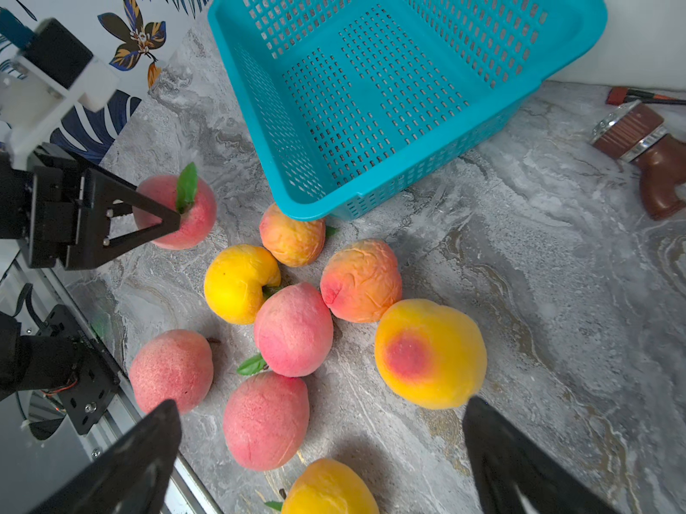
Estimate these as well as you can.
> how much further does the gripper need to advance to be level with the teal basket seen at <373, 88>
The forward offset of the teal basket seen at <373, 88> from the gripper's fingertips along the tool axis is 35.3 cm.
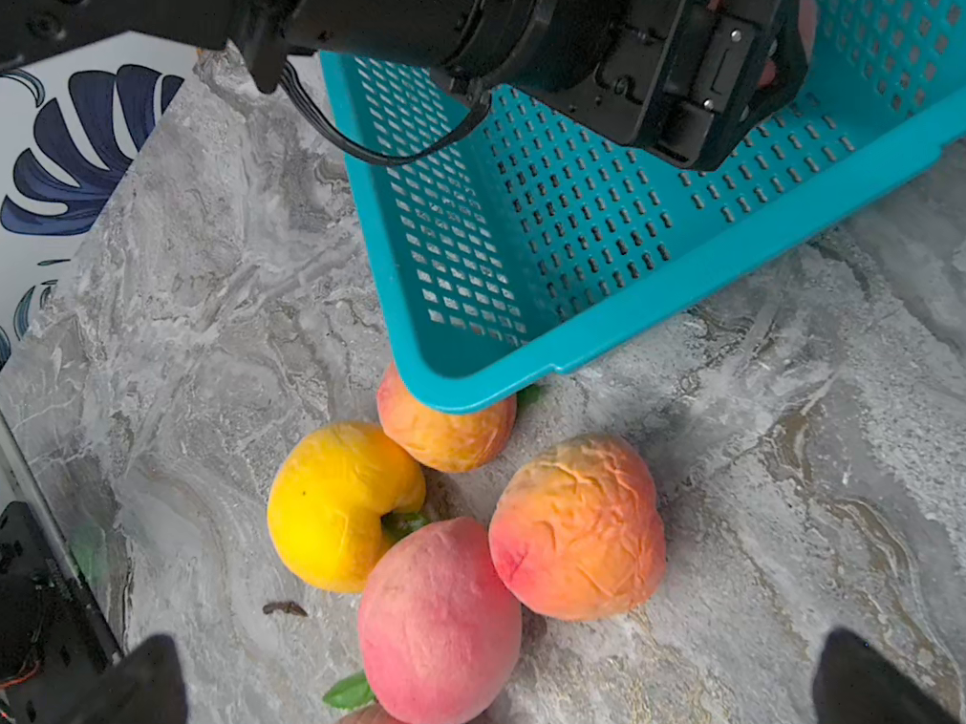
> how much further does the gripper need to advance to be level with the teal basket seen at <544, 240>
The forward offset of the teal basket seen at <544, 240> from the gripper's fingertips along the tool axis is 28.9 cm.
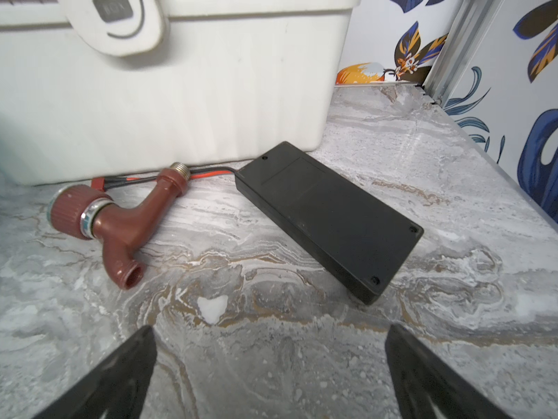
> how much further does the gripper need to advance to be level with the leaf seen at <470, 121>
The forward offset of the leaf seen at <470, 121> from the gripper's fingertips along the tool axis is 31.4 cm.
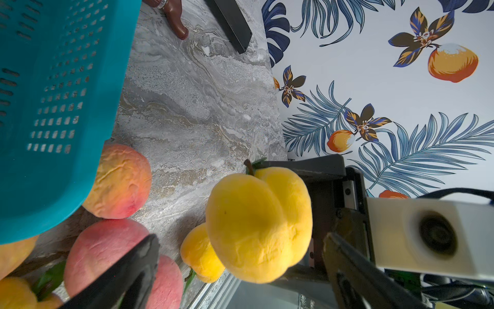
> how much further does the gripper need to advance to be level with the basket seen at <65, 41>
The forward offset of the basket seen at <65, 41> from the gripper's fingertips along the tool axis is 12.8 cm.
